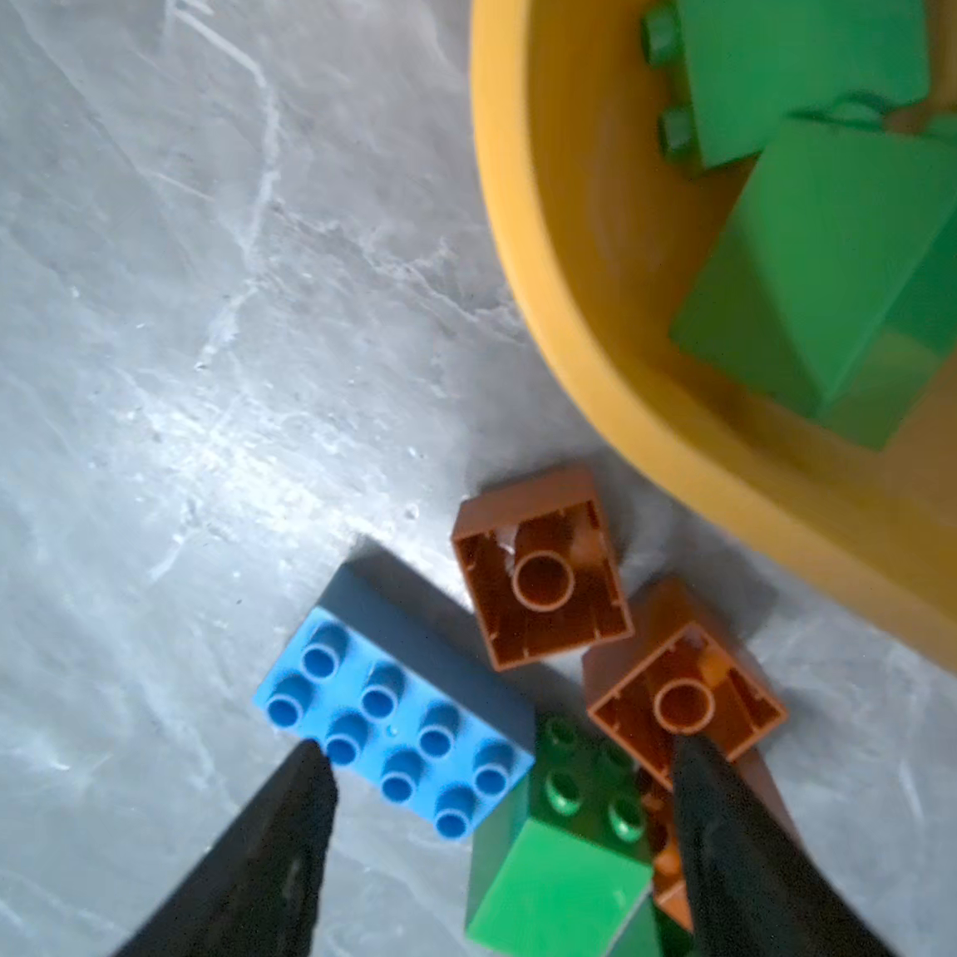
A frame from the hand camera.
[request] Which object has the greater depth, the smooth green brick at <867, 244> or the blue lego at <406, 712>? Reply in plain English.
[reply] It would be the blue lego.
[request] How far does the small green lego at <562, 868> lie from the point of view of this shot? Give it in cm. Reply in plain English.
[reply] 12.7cm from the camera.
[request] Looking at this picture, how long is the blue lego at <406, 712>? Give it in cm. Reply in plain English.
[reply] 6.2cm end to end.
